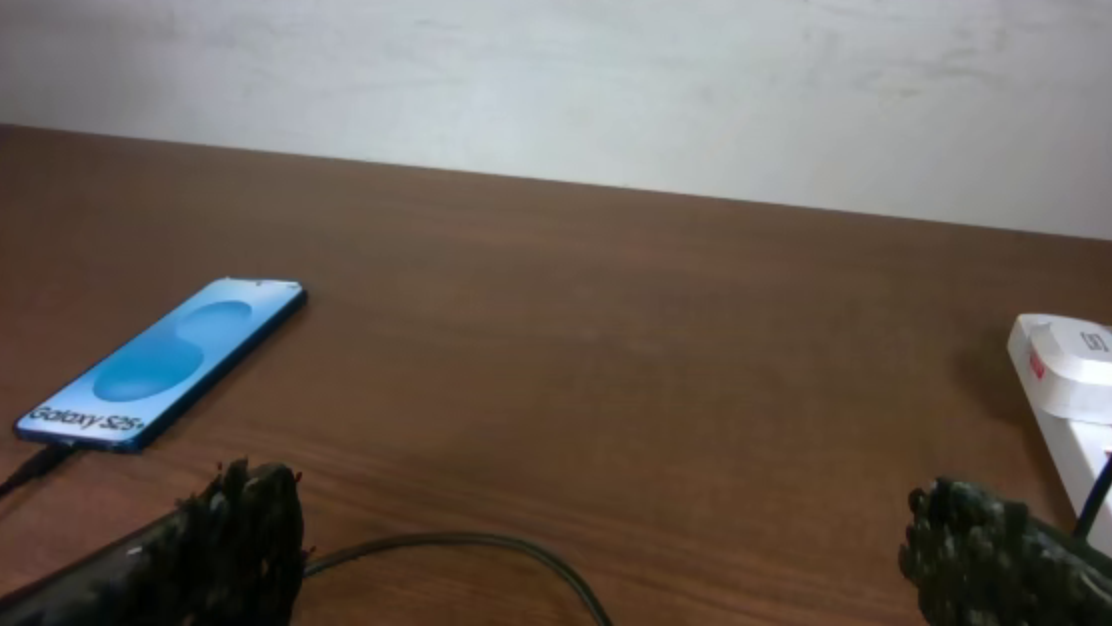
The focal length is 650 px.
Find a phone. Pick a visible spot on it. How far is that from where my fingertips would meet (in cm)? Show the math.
Where the fingertips would meet: pixel (614, 502), depth ≈ 9.5 cm
Phone: pixel (113, 409), depth ≈ 34.4 cm
Ahead = object depth − fingertip depth = 34.4 − 9.5 = 24.9 cm
Right of the fingertips ≈ -26.9 cm
Down from the fingertips ≈ 4.3 cm
Straight-line distance = √(ahead² + right² + down²) = √(24.9² + (-26.9)² + 4.3²) = 36.9 cm
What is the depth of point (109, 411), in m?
0.344
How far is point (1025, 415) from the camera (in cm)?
36.4
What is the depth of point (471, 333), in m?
0.427
